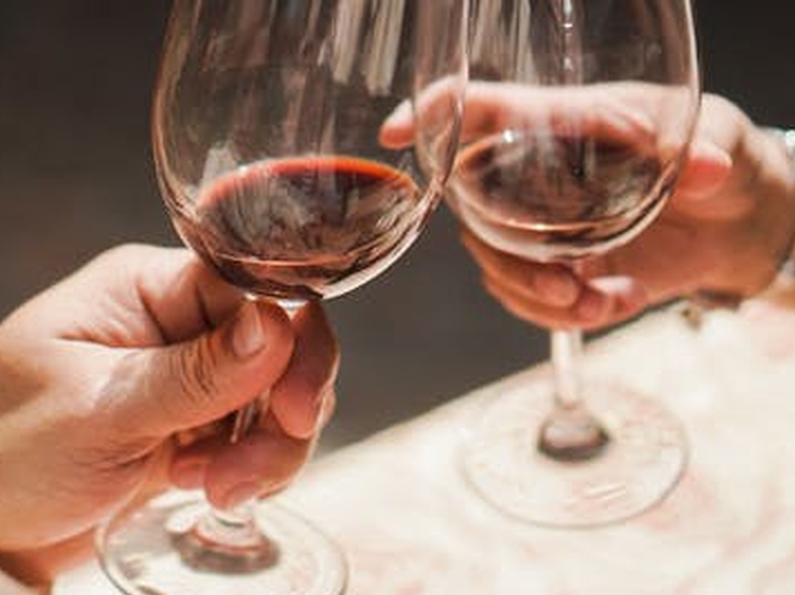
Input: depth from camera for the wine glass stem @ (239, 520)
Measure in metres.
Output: 0.765 m
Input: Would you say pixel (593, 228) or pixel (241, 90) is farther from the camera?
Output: Pixel (593, 228)
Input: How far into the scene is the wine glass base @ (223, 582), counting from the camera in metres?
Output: 0.750 m
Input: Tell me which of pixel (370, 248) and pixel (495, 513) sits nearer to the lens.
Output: Pixel (370, 248)
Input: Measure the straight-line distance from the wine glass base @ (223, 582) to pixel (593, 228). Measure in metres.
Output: 0.150 m
